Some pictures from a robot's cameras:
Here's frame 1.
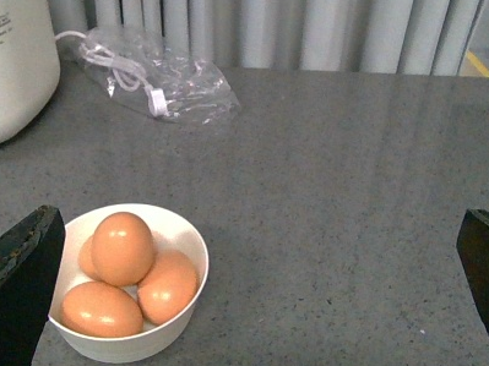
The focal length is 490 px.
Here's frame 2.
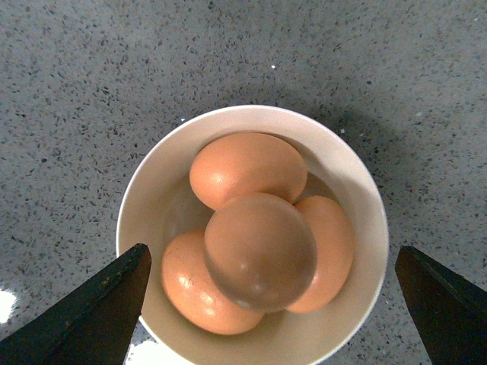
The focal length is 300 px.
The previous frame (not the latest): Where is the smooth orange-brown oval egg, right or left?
left

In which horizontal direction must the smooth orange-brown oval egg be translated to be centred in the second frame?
left

